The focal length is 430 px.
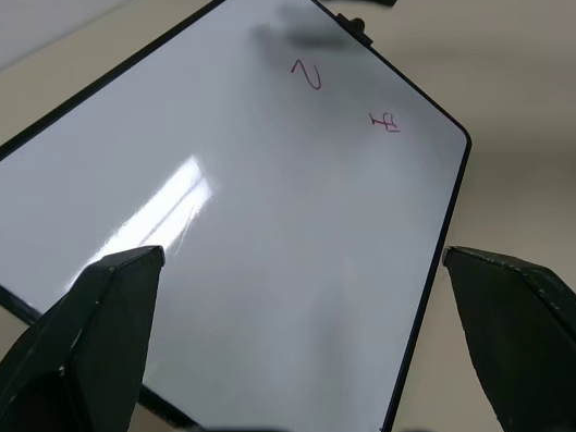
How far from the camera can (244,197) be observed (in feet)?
0.666

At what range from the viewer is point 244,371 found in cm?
16.6

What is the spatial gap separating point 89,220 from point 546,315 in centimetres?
15.0

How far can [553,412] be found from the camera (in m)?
0.068

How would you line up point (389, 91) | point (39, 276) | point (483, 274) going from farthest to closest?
1. point (389, 91)
2. point (39, 276)
3. point (483, 274)

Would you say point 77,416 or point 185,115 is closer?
point 77,416

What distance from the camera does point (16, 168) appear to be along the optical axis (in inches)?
6.10

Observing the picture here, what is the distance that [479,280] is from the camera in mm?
91

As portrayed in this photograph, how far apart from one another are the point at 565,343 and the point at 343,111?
21.8 centimetres

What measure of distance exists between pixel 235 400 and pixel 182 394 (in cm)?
2.1

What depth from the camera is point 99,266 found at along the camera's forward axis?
7.8 centimetres

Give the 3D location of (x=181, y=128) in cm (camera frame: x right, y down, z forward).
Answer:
(-5.1, -4.1, 20.2)

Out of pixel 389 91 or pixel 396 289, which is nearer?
pixel 396 289

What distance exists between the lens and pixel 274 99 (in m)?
0.243

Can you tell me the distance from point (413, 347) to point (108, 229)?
0.490 feet

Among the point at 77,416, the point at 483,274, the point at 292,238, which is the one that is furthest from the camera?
the point at 292,238

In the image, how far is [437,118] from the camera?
1.038 ft

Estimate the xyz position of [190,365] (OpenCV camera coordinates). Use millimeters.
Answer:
(-36, 55, 156)

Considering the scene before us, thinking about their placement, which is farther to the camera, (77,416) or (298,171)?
(298,171)

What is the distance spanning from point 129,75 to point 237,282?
11.1 centimetres

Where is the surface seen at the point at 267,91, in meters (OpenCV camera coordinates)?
(-0.012, -0.070, 0.242)

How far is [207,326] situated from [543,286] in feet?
0.404

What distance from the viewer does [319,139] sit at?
246 millimetres
